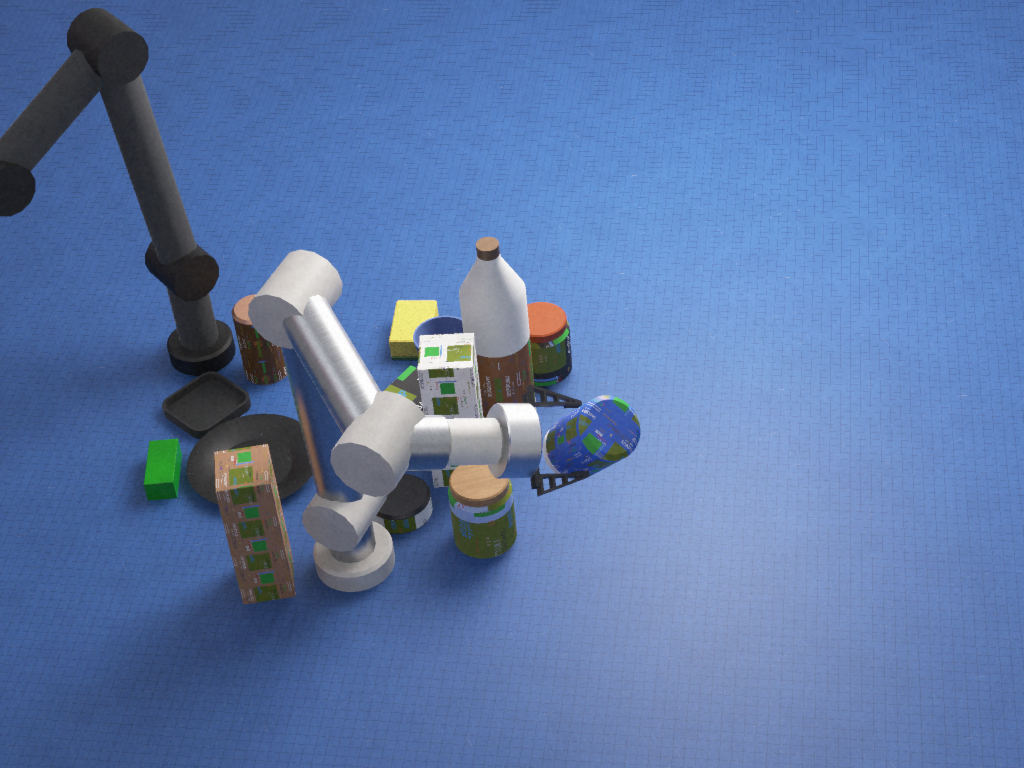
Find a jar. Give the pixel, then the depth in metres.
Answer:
(481, 512), 2.443 metres

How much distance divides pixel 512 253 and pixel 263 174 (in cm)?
47.7

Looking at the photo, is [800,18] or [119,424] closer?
[119,424]

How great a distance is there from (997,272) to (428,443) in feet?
3.727

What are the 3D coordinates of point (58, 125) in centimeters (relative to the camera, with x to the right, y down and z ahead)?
(-58.0, -33.1, 248.0)

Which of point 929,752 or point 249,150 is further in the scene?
point 249,150

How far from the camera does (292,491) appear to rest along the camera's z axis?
2.603 meters

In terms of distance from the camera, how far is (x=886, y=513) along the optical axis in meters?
2.515

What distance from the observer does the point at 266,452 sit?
238.5 centimetres

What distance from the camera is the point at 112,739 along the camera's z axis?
2333 mm

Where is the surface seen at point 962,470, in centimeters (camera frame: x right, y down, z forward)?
(59.5, 11.4, 256.2)

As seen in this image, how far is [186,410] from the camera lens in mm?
2757

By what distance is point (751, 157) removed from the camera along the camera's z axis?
3.112m

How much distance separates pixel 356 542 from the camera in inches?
94.97

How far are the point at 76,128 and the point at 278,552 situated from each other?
46.89 inches

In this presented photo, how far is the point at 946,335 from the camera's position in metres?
2.762

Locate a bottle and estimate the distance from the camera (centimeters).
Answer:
(497,326), 252.7 centimeters

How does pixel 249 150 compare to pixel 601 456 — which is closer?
pixel 601 456

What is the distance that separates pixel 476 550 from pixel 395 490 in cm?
14.9
